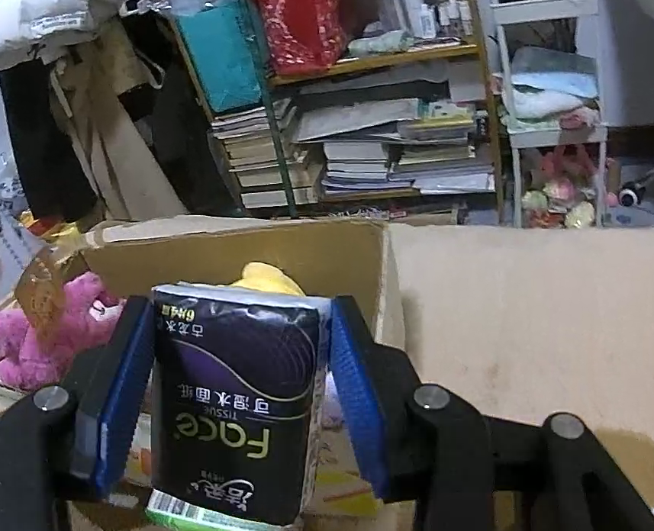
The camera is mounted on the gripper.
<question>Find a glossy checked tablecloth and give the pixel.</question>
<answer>not in this picture</answer>
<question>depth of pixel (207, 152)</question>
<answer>47.8 inches</answer>
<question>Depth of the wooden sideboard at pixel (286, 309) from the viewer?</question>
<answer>wooden sideboard not found</answer>
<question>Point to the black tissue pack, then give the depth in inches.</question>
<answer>(234, 407), 4.4 inches</answer>
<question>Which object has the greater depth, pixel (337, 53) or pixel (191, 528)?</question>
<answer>pixel (337, 53)</answer>
